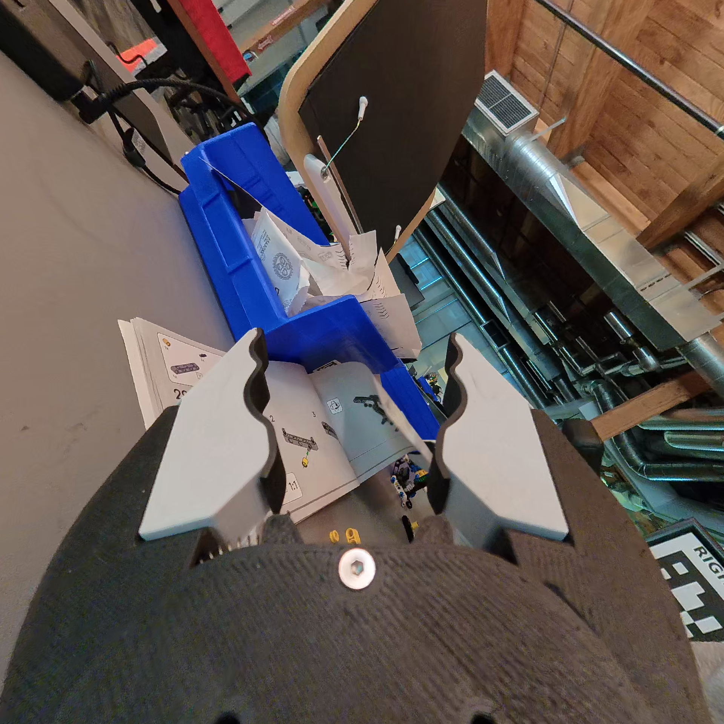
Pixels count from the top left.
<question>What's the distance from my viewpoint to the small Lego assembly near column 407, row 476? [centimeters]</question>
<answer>Depth: 48 cm.</answer>
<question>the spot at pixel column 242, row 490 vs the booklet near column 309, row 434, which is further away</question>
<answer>The farther one is the booklet near column 309, row 434.</answer>
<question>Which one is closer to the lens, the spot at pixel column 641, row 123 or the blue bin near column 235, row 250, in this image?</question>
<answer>It's the blue bin near column 235, row 250.</answer>
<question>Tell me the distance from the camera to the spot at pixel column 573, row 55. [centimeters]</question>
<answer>The camera is 269 cm from the spot at pixel column 573, row 55.</answer>
